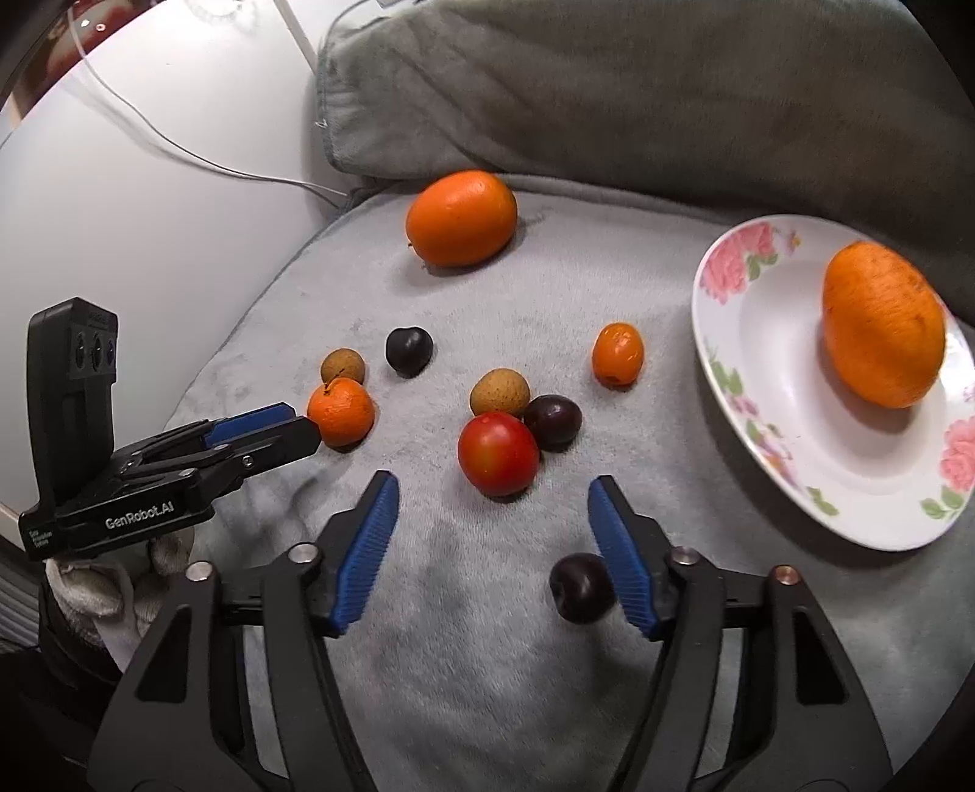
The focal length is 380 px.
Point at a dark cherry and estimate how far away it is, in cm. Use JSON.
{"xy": [580, 584], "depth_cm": 10.6}
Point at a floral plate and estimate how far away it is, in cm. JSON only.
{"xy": [797, 416], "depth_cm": 12.0}
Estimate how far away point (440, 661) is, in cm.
11.3
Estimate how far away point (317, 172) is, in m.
0.350
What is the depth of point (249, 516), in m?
0.180
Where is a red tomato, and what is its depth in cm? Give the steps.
Position in the image: (495, 446)
Edge pixels: (482, 414), (513, 493)
Span in pixels = √((513 - 482)² + (493 - 414)²) = 85 px
Real span ≈ 3.3 cm
Distance = focal length × real span / span in pixels = 380 × 3.3 / 85 = 14.8 cm
